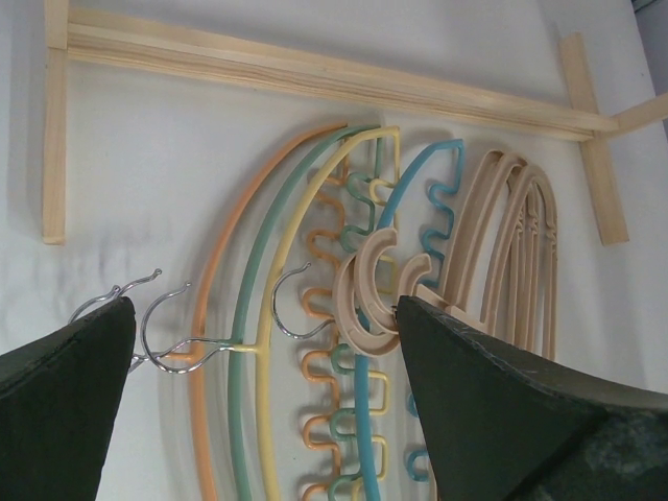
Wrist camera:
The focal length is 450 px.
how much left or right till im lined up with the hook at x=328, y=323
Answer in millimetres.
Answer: 44 millimetres to the right or so.
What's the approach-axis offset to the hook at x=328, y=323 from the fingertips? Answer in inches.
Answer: Estimated 3.4 inches.
